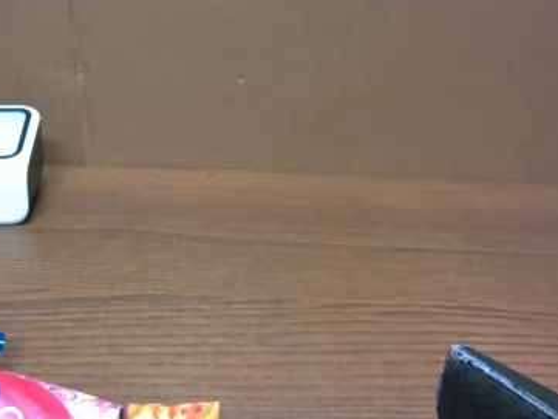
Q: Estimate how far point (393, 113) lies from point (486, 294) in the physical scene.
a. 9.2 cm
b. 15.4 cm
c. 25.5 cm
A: c.
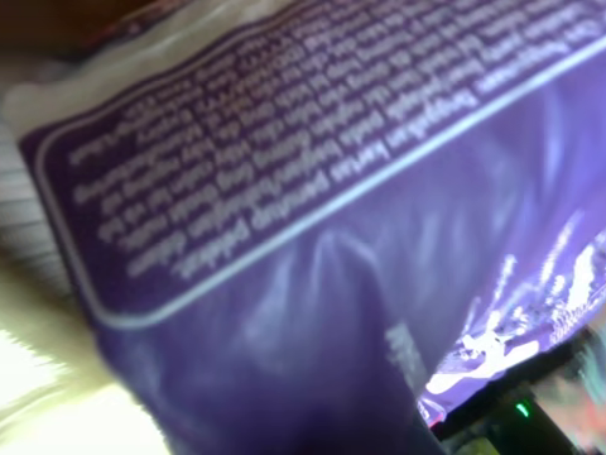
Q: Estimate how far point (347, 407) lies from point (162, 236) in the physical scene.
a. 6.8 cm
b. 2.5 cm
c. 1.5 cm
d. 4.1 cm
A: d.
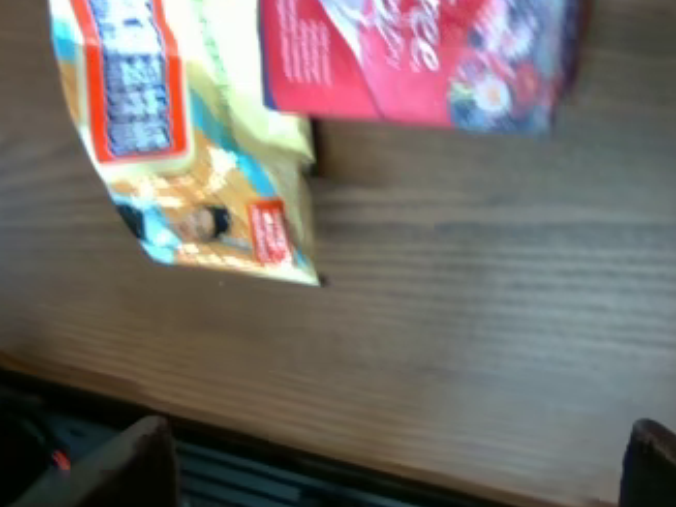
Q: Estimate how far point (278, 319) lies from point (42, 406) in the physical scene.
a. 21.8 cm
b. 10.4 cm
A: a.
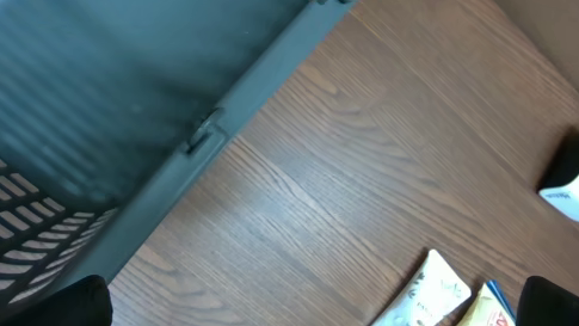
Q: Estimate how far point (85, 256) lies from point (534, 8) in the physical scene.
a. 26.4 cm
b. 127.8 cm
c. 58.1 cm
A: c.
